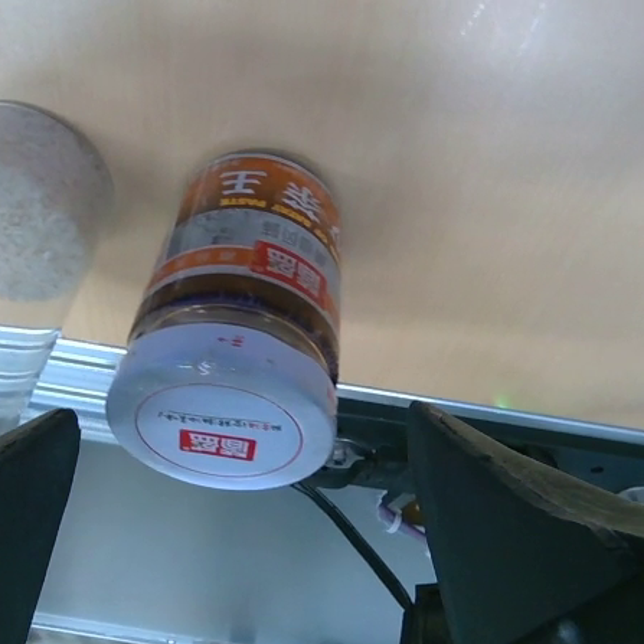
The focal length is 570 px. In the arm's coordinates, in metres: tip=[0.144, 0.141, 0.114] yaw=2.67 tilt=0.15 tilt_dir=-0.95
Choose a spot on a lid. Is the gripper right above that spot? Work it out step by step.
Lid: at (224, 408)
Spot straight below the gripper: (240, 417)
Offset right in the image ≈ -0.003 m
Offset up in the image ≈ 0.008 m
Image right, in the arm's axes = (cos(yaw), sin(yaw)) = (cos(2.67), sin(2.67)) = (-0.891, 0.454)
Image up, in the arm's axes = (-sin(yaw), cos(yaw)) = (-0.454, -0.891)
Move = offset right × image right + offset up × image up = -0.003 × (-0.891, 0.454) + 0.008 × (-0.454, -0.891) = (-0.001, -0.008) m
Target = tip + move = (0.144, 0.141) + (-0.001, -0.008) = (0.143, 0.133) m
Length of the move = √((-0.001)² + (-0.008)²) = 0.008 m
Lined up (within 0.02 m)? 0.008 < 0.02, so yes
